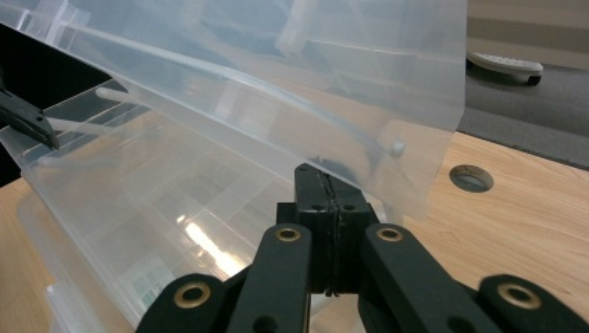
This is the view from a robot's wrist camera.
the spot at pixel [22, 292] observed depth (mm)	330
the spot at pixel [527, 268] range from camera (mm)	286
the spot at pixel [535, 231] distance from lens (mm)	313
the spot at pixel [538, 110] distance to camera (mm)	1417
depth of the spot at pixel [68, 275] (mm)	340
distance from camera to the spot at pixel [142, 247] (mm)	355
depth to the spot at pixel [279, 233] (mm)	72
